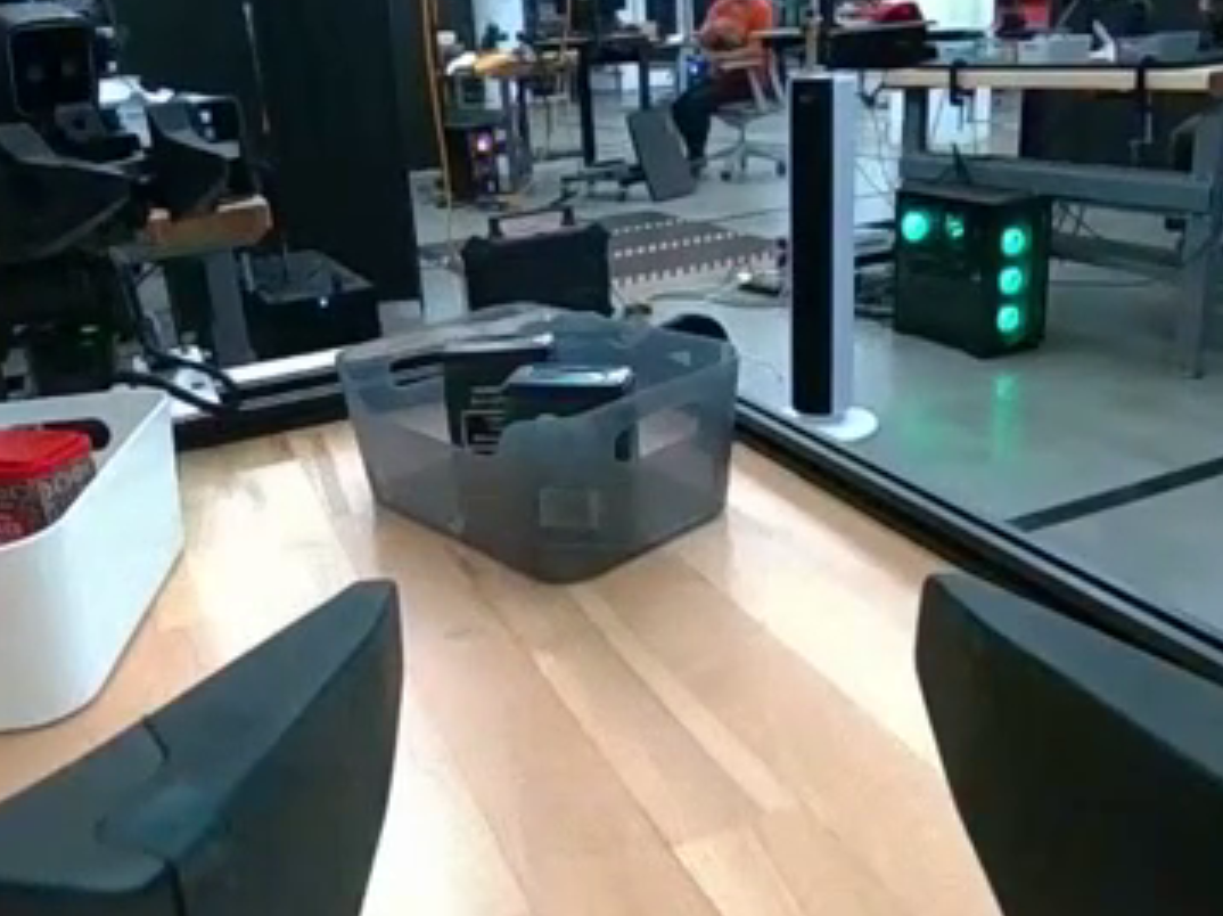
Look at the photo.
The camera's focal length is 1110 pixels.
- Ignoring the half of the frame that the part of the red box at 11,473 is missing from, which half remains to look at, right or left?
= left
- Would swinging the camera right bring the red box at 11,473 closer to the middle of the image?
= no
